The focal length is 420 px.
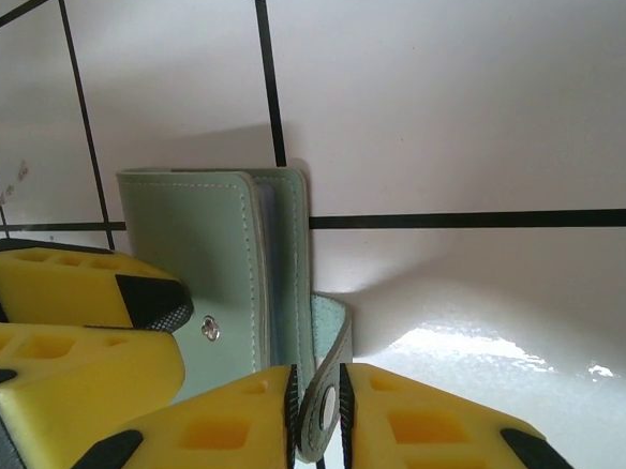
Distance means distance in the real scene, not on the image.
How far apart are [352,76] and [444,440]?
0.09 m

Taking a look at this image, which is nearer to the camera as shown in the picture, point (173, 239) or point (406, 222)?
point (406, 222)

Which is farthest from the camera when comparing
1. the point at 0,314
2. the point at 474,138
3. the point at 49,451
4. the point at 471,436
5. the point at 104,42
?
the point at 104,42

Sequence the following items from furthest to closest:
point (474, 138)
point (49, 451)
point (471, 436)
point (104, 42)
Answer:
point (104, 42) > point (474, 138) > point (49, 451) > point (471, 436)

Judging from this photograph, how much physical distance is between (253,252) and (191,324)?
46mm

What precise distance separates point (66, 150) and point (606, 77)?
204 millimetres

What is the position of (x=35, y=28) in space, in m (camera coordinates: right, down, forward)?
(-0.123, -0.092, 0.184)

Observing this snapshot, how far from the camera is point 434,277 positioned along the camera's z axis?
0.12 meters

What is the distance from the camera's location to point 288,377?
83mm

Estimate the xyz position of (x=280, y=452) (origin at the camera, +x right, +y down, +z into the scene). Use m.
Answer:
(-0.005, 0.035, 0.067)

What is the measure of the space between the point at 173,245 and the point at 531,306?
0.360ft

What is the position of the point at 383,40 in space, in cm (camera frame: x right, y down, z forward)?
(1.8, -5.1, 10.9)

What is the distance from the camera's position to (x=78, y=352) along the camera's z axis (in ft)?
0.30

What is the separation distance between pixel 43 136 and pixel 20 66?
3.4 cm

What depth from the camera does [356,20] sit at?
111 millimetres

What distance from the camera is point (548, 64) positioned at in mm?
92

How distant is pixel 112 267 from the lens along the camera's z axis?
5.82 inches

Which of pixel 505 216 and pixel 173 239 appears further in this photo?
pixel 173 239

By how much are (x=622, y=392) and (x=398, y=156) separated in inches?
3.07

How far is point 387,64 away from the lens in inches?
4.33

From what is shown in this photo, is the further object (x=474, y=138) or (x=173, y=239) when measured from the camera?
(x=173, y=239)

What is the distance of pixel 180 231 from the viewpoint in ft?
0.46

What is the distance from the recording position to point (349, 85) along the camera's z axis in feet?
0.38
